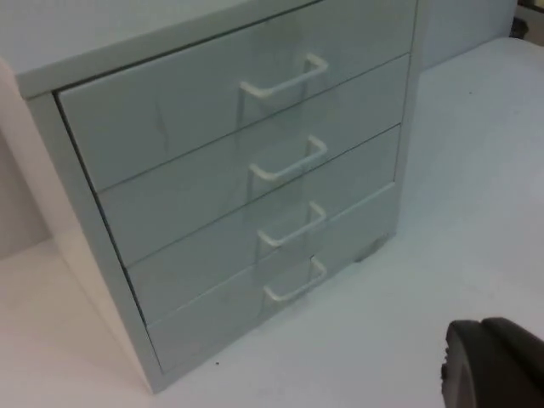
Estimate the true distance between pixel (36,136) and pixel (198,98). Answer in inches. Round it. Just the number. 4
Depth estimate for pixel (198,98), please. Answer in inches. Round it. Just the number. 14
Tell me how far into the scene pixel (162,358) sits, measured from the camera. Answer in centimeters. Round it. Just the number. 50
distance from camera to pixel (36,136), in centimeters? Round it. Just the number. 33
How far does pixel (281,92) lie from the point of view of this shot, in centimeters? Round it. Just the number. 41
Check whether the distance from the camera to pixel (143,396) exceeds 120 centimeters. no
